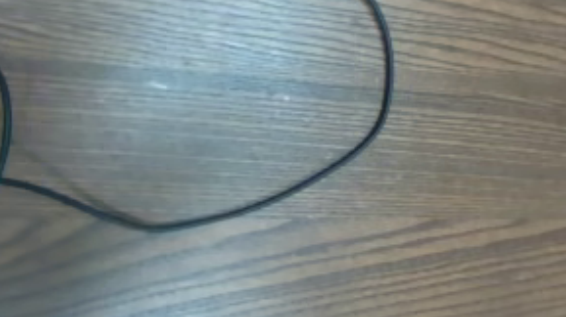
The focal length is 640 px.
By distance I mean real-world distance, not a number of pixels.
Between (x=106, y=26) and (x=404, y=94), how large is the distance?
19.6 cm

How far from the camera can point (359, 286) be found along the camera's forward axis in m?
0.44

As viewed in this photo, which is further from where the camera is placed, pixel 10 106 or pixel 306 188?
pixel 306 188

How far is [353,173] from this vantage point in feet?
1.42

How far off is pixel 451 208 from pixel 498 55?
11.7 cm

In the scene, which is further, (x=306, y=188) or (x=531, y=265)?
(x=531, y=265)

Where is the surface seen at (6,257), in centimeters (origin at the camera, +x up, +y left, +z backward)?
(-5.6, 15.7, -38.6)

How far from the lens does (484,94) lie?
0.45 m

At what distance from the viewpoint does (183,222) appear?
40.9cm

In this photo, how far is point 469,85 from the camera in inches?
17.59

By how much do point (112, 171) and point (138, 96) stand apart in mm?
47

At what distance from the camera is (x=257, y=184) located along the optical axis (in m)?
0.42

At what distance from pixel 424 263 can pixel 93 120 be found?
0.24 metres

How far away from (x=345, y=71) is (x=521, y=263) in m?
0.21

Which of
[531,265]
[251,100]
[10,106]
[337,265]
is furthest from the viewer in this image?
[531,265]

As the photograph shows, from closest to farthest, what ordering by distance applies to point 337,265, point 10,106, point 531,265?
point 10,106 < point 337,265 < point 531,265

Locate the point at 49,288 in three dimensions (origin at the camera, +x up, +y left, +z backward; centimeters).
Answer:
(-7.6, 13.6, -39.4)

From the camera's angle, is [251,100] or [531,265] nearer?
[251,100]

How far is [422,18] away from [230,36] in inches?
5.27

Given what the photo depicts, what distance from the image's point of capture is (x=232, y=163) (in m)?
0.41

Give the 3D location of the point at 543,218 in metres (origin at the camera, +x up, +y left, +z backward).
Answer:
(-0.047, -0.203, -0.476)

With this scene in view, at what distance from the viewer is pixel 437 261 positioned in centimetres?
45.7

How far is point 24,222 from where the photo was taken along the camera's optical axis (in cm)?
38.6
